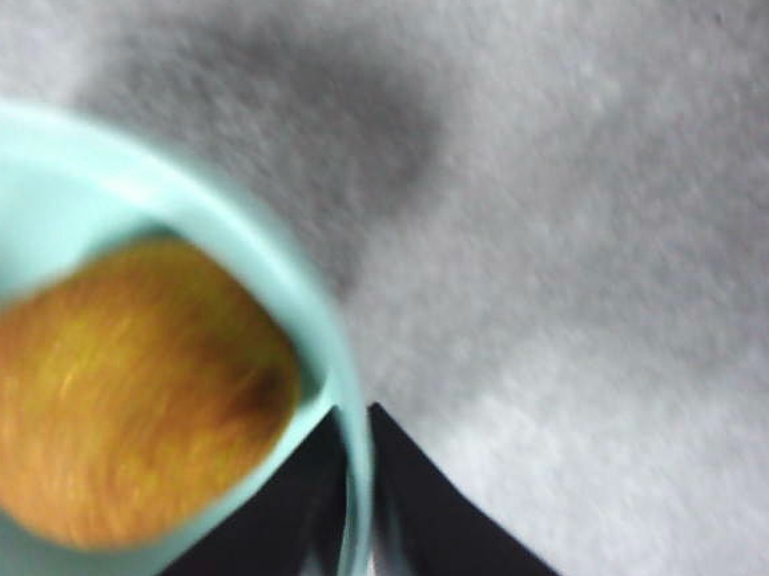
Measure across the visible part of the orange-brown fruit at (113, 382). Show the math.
Actual span ≈ 5.0 cm
Edges: (45, 289), (203, 506)
Span in the image = √((203 − 45)² + (506 − 289)²) = 268 px
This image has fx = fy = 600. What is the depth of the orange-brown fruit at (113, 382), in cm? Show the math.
Distance from the camera = focal length × actual span / span in the image = 600 × 5.0 / 268 = 11.2 cm
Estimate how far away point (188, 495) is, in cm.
11.1
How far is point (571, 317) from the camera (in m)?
0.132
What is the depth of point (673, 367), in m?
0.131
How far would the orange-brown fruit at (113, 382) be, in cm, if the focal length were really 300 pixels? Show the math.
Distance from the camera = focal length × actual span / span in the image = 300 × 5.0 / 268 = 5.6 cm
